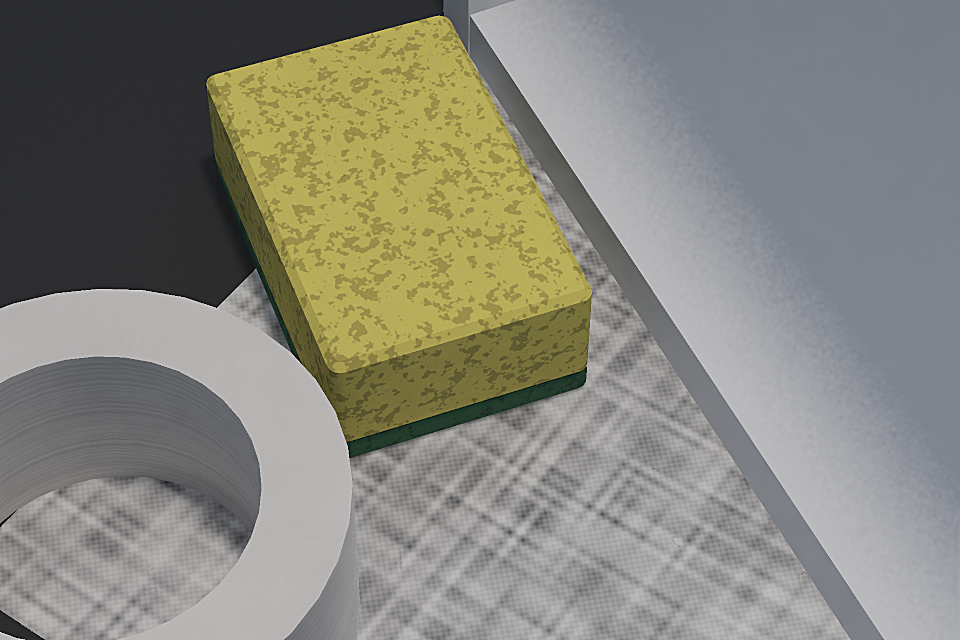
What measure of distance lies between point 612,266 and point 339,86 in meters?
0.08

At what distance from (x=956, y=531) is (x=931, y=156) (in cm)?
11.7

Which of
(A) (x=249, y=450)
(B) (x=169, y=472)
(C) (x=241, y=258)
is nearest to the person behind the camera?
(A) (x=249, y=450)

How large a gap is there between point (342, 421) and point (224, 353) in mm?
41

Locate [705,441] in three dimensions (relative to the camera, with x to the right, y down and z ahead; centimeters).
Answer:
(5.6, 3.0, 60.0)

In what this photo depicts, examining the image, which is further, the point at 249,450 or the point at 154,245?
the point at 154,245

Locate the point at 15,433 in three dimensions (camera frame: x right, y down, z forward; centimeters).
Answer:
(-10.8, 2.6, 56.6)

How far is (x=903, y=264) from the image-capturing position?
2.015ft

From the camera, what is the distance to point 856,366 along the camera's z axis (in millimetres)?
594

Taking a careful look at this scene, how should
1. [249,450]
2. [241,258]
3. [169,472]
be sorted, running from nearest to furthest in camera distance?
[249,450] < [169,472] < [241,258]

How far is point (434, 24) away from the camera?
636mm

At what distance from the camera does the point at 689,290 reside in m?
0.61

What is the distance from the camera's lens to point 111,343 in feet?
1.83

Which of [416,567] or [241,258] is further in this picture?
[241,258]

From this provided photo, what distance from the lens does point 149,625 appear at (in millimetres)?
566

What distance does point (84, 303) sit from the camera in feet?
1.85

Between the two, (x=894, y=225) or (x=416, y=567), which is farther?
(x=894, y=225)

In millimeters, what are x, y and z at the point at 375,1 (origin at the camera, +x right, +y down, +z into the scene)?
(-30, -91, 695)

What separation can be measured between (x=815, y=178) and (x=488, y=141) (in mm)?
88

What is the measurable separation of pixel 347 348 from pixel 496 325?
0.118 feet

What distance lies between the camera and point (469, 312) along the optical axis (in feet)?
1.89

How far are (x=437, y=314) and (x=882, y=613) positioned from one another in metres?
0.12

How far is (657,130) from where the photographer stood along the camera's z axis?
0.64m
